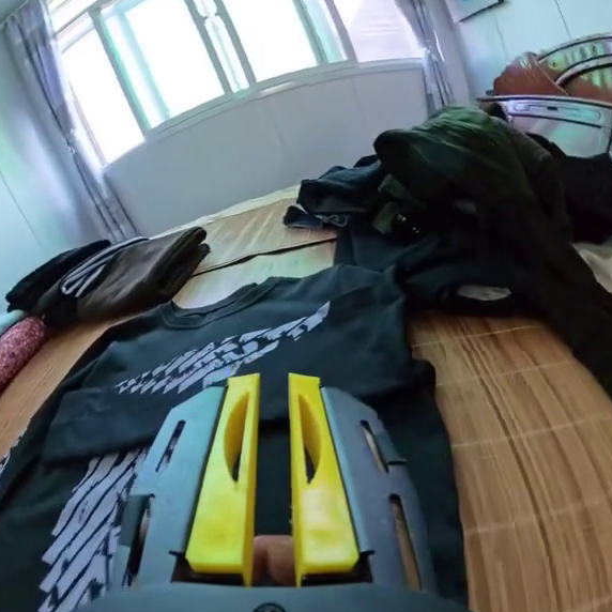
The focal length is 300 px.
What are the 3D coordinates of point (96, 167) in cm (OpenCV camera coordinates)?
(-153.1, -118.4, 191.1)

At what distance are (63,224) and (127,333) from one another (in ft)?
6.682

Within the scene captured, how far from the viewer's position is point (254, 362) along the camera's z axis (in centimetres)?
31.3

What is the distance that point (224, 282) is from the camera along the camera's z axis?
1.905ft

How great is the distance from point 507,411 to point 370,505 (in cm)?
20.8

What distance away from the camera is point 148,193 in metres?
2.040

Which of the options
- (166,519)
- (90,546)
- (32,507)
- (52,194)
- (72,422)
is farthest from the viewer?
(52,194)

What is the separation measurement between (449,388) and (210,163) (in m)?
2.160

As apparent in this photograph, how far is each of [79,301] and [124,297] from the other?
0.650 ft

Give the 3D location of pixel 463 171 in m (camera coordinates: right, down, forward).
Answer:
(0.175, -0.159, 0.307)

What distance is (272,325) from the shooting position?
0.375 m

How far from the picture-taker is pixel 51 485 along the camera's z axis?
0.725ft

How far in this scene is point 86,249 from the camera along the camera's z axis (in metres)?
0.860

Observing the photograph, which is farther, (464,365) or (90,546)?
(464,365)

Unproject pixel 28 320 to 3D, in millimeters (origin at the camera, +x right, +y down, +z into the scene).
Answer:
(-856, -22, 695)

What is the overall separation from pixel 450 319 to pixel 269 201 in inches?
42.04

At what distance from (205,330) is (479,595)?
1.367 ft

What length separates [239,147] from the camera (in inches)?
75.05

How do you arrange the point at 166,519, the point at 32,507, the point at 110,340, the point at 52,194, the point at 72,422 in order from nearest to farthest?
1. the point at 166,519
2. the point at 32,507
3. the point at 72,422
4. the point at 110,340
5. the point at 52,194

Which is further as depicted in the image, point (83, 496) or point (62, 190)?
point (62, 190)

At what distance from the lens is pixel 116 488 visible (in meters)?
0.204

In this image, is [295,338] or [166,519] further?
[295,338]

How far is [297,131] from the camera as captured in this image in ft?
6.086
